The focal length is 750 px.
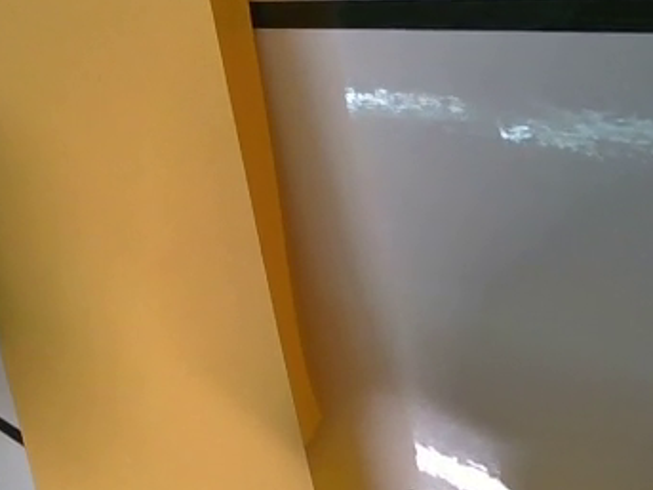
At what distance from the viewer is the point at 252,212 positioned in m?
0.11

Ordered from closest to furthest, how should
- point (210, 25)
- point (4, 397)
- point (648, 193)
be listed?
point (648, 193) < point (210, 25) < point (4, 397)

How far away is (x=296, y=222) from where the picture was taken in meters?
0.12

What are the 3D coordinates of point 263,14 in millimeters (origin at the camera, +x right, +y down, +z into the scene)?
(-10, -35, 115)

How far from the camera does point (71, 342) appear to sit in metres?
0.15

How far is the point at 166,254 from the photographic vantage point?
0.407 ft

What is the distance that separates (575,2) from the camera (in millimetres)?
87

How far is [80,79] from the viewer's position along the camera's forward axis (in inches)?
5.13

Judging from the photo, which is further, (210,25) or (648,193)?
(210,25)

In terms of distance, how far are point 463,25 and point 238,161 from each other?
0.04 metres

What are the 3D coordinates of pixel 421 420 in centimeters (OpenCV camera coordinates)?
(1.3, 2.5, 10.8)

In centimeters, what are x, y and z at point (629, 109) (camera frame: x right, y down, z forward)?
(3.3, -1.5, 8.6)

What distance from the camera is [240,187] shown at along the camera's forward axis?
4.36 inches

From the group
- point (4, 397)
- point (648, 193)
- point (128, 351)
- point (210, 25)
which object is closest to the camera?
point (648, 193)

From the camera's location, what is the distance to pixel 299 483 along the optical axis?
0.374 ft

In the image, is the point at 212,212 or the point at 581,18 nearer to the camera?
the point at 581,18

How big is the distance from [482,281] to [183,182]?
0.05 meters

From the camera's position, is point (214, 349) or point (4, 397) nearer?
point (214, 349)

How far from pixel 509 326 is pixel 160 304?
0.06m

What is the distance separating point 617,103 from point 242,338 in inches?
2.45

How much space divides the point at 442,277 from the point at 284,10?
0.151 feet

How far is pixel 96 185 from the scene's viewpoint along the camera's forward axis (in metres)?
0.13

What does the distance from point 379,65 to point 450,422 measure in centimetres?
5.0
